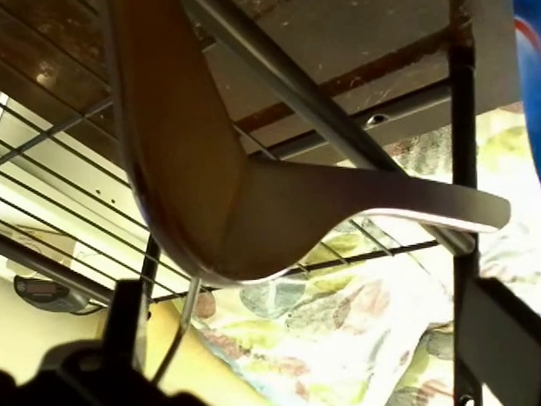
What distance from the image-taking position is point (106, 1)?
179mm

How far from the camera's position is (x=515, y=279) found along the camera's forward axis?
144.2 centimetres

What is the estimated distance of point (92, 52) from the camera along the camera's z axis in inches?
17.61

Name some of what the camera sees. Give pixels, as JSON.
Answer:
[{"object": "brown hanger", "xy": [218, 195]}]

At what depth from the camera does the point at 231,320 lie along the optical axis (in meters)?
1.232

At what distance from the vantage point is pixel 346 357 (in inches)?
51.72

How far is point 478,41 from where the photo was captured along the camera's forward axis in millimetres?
424

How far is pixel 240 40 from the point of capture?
243 millimetres

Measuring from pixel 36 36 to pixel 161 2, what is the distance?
28.1 cm

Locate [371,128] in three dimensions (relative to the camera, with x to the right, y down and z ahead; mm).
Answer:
(71, -53, 473)

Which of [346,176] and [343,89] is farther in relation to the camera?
[343,89]

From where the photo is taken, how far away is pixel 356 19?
1.369 feet

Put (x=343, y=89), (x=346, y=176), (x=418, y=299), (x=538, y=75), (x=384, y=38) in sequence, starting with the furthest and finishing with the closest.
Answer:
1. (x=418, y=299)
2. (x=343, y=89)
3. (x=384, y=38)
4. (x=538, y=75)
5. (x=346, y=176)

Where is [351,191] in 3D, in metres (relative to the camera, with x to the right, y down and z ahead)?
(0.030, -0.004, 0.250)

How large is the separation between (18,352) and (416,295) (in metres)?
0.850

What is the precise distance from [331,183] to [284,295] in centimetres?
103.3

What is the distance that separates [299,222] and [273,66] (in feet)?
0.214

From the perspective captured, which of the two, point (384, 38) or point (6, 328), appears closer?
point (384, 38)
